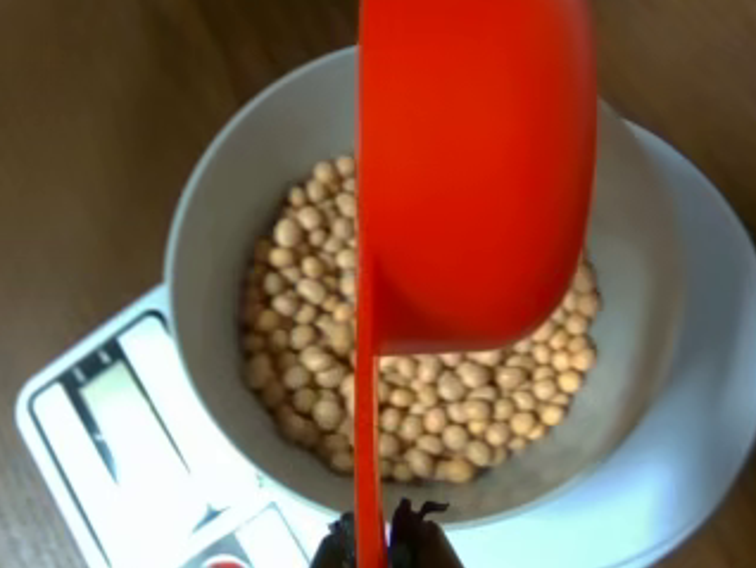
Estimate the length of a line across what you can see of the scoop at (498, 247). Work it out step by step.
Actual size ≈ 2.8 cm
Edge pixels: (359, 246), (580, 249)
Apparent size = √((580 - 359)² + (249 - 246)²) = 221 px
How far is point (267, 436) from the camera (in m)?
0.189
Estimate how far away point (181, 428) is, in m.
0.241
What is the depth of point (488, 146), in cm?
8.9
